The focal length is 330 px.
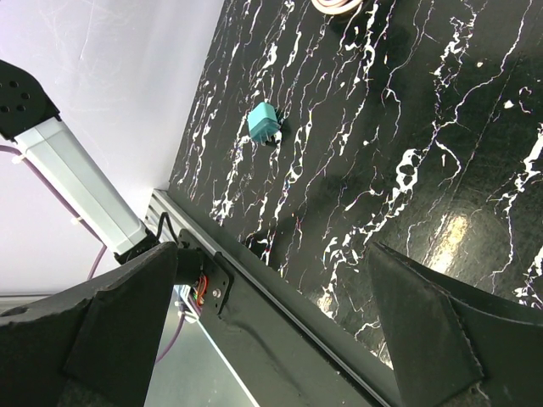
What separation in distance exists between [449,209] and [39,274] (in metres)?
0.829

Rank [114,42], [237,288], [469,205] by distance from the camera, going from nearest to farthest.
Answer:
1. [469,205]
2. [237,288]
3. [114,42]

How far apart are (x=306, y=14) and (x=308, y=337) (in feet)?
1.457

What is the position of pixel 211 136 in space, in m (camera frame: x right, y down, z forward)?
(-0.121, -0.134, 0.636)

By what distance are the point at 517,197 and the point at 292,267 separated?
255 millimetres

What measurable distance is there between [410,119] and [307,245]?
0.609 ft

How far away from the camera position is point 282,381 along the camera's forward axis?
40.7 centimetres

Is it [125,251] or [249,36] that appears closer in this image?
[125,251]

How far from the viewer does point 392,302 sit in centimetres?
11.9

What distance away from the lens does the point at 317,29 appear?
45.9 centimetres

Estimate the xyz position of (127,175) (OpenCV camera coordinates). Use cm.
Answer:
(-34.1, -7.2, 76.8)

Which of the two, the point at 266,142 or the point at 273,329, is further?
the point at 266,142

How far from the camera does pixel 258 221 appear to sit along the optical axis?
49.4 cm

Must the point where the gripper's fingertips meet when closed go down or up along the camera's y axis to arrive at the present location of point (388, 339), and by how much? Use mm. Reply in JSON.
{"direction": "down", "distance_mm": 31}

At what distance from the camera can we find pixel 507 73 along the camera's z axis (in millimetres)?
276

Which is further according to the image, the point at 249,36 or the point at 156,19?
the point at 156,19

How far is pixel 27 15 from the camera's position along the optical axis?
565 millimetres

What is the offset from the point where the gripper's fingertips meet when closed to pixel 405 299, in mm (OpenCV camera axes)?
(44, 11, -41)

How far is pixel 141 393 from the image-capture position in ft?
0.362

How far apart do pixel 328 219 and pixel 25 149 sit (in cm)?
35.5

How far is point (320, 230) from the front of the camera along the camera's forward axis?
0.403 m

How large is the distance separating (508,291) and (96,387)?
0.283 meters

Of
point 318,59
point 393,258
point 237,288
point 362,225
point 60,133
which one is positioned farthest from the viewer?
point 237,288

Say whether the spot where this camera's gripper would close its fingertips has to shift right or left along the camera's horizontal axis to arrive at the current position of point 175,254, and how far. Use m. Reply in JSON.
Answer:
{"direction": "left", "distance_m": 0.044}

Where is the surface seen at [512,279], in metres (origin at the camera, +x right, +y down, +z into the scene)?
(0.183, 0.056, 0.253)

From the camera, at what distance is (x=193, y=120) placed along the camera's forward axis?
70.4cm

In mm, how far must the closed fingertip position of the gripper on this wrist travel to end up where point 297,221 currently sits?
287
